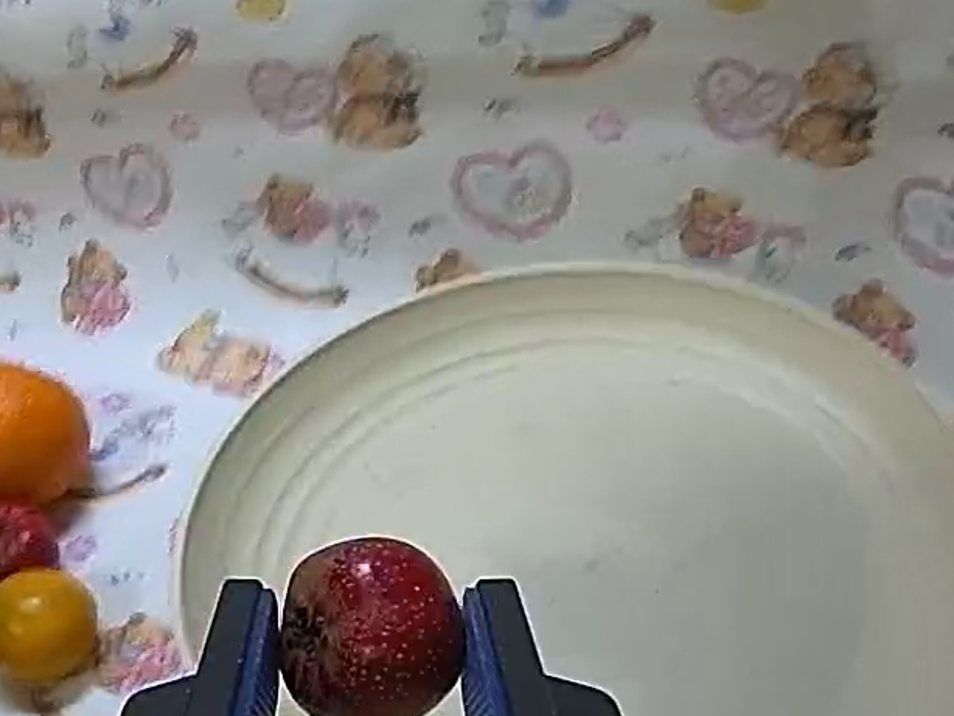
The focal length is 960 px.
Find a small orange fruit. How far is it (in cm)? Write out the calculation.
Location: (10, 430)
Edge pixels: (0, 499), (13, 364)
Size in the image = sqrt((13 - 0)^2 + (499 - 364)^2) = 136 px
Real size: about 3.8 cm
Depth = focal length * real size / size in the image = 960 * 3.8 / 136 = 26.8 cm
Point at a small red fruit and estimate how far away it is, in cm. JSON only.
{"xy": [10, 536], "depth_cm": 23.9}
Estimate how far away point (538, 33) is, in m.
0.243
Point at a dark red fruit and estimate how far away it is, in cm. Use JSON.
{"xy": [372, 620], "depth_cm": 11.3}
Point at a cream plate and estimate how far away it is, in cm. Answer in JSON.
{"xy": [743, 530], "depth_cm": 22.1}
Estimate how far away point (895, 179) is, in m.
0.236
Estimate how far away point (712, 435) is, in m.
0.246
